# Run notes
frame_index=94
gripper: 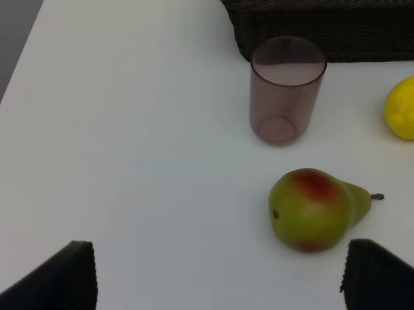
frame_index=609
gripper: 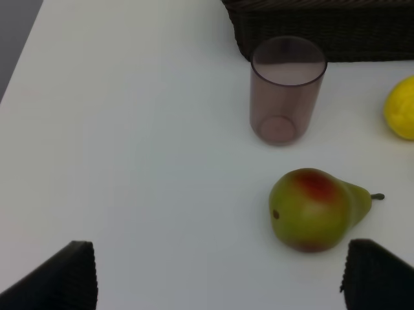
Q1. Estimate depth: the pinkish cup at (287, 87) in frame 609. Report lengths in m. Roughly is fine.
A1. 0.30

